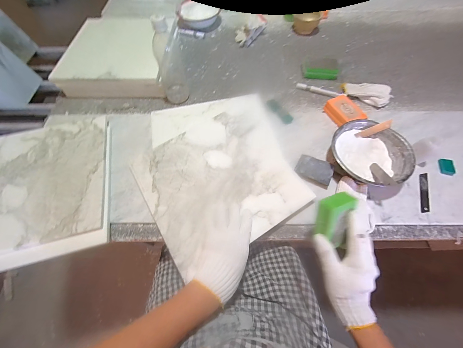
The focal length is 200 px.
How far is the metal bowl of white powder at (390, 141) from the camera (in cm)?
45.4
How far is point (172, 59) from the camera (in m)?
0.491
